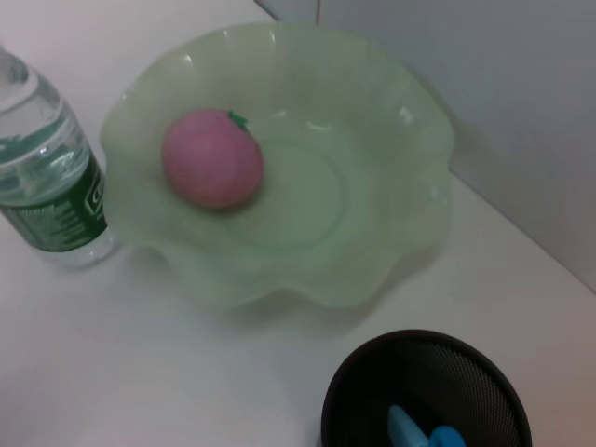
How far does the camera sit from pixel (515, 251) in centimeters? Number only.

38.0

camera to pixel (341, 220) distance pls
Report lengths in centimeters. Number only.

38.5

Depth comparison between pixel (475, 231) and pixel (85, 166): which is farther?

pixel (475, 231)

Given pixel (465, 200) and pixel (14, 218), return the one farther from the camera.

pixel (465, 200)

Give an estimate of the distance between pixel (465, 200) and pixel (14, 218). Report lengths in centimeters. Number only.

28.5

